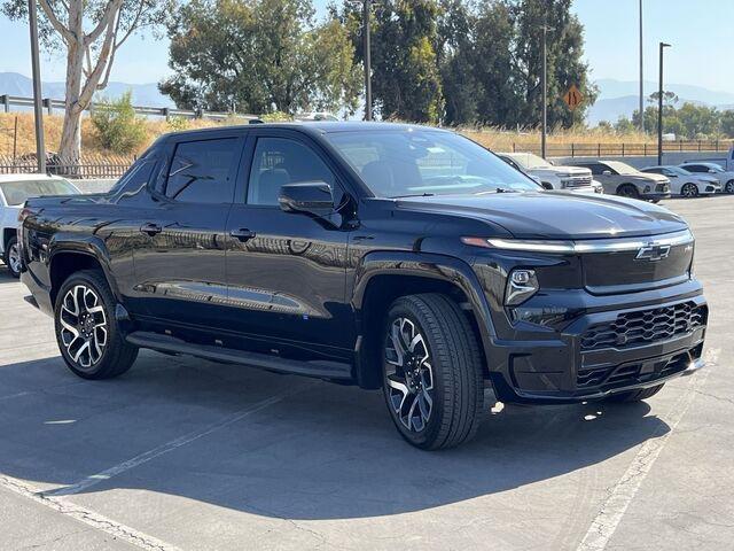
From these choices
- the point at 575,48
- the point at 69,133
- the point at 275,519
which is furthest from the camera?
the point at 575,48

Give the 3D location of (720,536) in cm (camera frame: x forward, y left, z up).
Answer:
(435, -151, -111)

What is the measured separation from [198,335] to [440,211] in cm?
231

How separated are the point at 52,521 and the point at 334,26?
59.9m

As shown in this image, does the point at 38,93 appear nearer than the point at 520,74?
Yes

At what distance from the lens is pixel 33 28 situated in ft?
75.5

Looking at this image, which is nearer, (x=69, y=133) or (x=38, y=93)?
(x=38, y=93)

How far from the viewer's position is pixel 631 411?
6.43m

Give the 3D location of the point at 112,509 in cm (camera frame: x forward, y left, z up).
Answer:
(499, 124, -114)

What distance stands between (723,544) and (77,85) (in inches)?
1275

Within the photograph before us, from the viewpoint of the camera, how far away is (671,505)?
15.6 ft

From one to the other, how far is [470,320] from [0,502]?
8.60ft

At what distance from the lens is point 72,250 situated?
26.4 ft

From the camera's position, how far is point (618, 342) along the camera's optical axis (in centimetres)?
531

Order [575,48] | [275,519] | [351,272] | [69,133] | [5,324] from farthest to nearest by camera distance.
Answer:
[575,48]
[69,133]
[5,324]
[351,272]
[275,519]

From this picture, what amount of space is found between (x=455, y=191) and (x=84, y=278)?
3259 millimetres

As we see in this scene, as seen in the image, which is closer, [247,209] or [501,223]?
[501,223]

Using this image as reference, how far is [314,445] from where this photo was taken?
19.6 ft

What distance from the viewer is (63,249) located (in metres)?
8.12

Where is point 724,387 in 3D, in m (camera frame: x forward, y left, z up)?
(7.05, -2.47, -0.77)

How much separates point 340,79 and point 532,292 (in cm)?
5900

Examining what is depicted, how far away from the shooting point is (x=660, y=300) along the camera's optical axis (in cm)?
550

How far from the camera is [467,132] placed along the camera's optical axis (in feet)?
194
